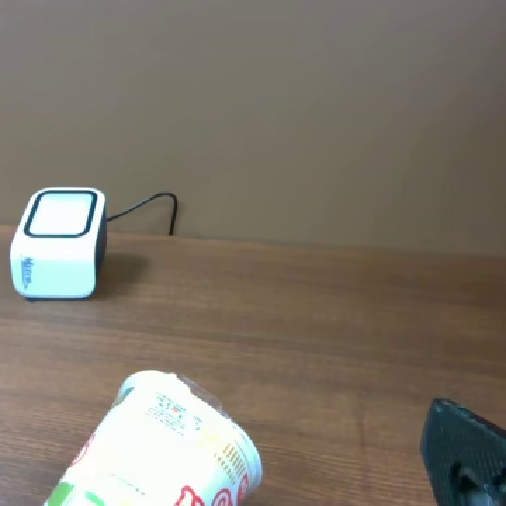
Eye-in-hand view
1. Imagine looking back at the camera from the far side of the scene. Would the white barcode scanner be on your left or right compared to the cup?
right
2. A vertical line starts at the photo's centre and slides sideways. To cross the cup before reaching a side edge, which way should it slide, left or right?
left
